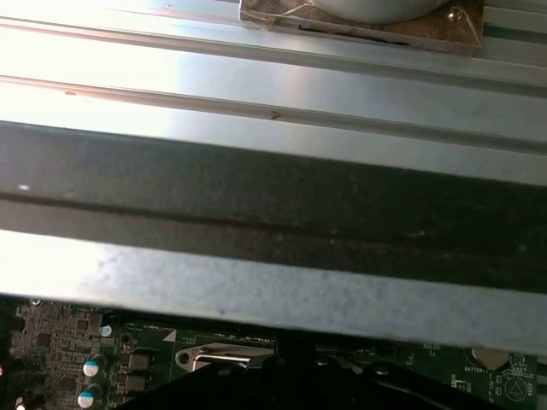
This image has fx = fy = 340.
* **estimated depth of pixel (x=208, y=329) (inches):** 7.0
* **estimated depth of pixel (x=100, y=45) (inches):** 8.7
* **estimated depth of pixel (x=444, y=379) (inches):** 7.1
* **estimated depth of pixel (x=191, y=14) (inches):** 8.8
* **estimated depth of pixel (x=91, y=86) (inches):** 8.6
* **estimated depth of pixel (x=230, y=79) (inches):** 8.7
